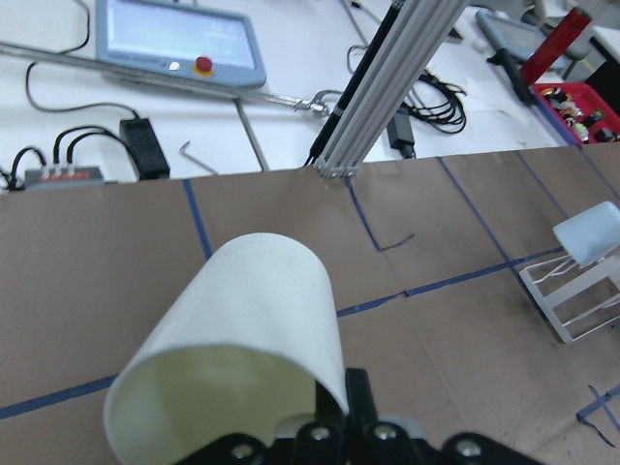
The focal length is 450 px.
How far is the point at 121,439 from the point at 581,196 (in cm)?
106.6

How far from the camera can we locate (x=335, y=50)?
1.071 meters

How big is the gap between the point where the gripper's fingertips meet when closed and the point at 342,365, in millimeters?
20

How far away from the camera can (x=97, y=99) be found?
725 mm

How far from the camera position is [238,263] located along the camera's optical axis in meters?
0.166

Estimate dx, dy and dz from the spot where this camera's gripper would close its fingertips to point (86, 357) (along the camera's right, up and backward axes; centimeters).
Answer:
(-23.5, -6.4, -28.2)

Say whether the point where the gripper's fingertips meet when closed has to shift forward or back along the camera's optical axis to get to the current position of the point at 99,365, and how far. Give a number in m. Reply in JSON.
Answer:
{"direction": "forward", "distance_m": 0.282}

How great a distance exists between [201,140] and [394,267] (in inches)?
15.09

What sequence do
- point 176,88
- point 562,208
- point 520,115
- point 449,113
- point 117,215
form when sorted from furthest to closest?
point 520,115, point 449,113, point 562,208, point 176,88, point 117,215

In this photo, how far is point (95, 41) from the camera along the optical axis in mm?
773

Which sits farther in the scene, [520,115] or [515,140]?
[520,115]

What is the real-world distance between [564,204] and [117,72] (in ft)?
2.872

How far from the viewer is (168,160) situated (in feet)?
2.327

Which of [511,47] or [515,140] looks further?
[511,47]

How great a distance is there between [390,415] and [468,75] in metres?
1.041

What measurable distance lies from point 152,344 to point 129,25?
2.756ft

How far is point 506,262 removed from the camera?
758 millimetres

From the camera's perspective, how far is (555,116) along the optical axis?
1.250 m

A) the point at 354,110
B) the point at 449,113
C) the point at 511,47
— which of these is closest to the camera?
the point at 354,110

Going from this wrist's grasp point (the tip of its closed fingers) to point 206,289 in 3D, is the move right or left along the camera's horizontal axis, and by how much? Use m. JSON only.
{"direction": "left", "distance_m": 0.048}

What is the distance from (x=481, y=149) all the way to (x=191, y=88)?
68.3 cm

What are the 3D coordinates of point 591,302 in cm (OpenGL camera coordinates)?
(48.6, -11.9, -78.0)

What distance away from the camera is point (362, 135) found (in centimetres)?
63.8

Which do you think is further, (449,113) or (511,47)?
(511,47)

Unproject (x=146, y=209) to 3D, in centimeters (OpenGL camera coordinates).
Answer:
(-20.6, 3.1, -55.9)

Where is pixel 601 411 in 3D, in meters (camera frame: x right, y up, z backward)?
(0.419, -0.257, -0.649)

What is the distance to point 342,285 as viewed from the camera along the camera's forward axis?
0.605 m
